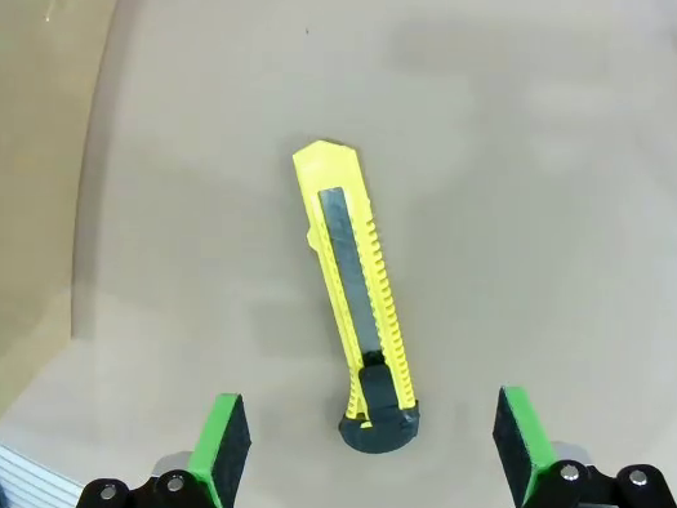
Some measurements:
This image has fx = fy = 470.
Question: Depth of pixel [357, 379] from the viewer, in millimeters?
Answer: ~198 millimeters

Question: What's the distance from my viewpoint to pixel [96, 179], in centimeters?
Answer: ~18.2 centimeters

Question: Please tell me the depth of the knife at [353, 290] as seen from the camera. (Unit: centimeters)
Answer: ~18.5 centimeters

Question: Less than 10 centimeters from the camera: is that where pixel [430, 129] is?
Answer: no

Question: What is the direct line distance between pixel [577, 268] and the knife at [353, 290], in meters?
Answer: ~0.094 meters

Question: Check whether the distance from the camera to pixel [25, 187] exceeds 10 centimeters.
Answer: yes

